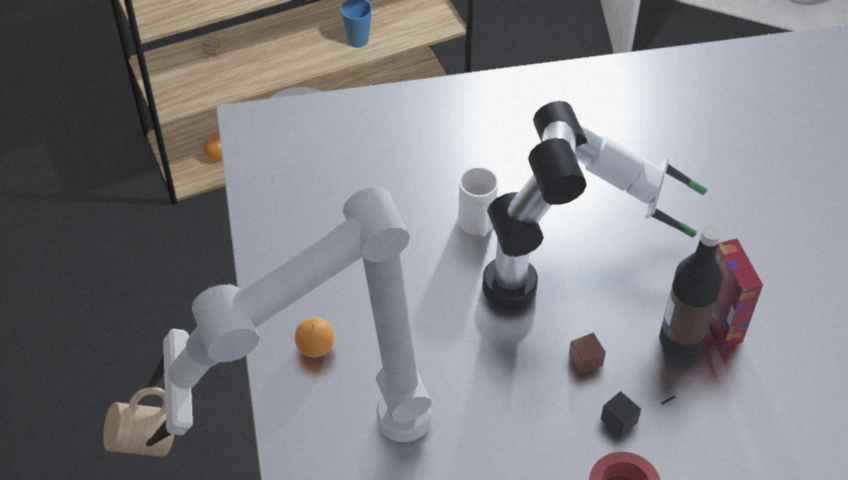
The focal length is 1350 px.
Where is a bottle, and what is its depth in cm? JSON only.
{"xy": [692, 297], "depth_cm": 215.3}
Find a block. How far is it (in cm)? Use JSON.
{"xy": [620, 413], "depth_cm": 217.2}
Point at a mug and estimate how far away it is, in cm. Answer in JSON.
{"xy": [136, 426], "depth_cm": 190.8}
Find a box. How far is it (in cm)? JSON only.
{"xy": [735, 293], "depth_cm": 219.4}
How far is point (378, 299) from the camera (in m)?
1.883
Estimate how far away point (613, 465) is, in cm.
212.1
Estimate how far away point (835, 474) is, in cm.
215.8
